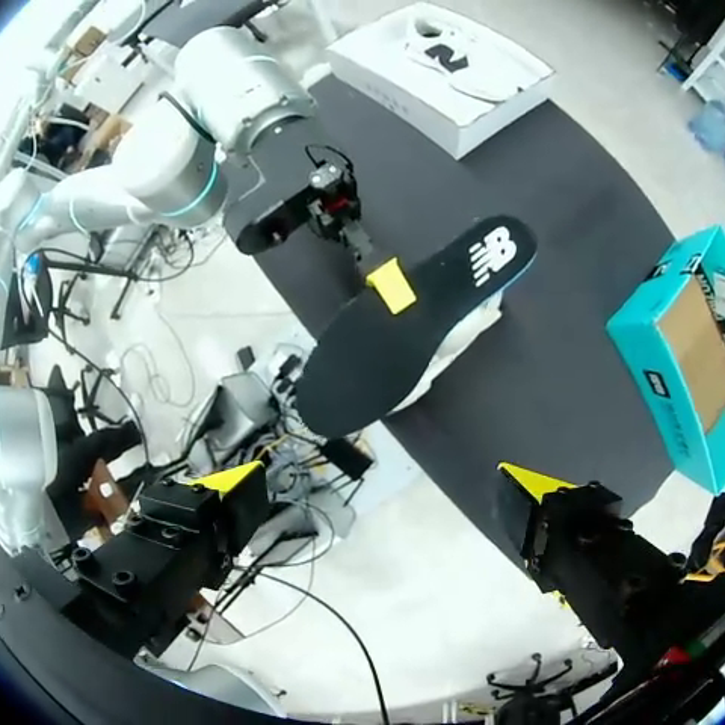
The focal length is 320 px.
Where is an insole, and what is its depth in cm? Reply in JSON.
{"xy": [404, 323], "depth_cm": 25.1}
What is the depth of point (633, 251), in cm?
44.7
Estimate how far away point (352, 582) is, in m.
1.429
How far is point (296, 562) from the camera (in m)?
1.069
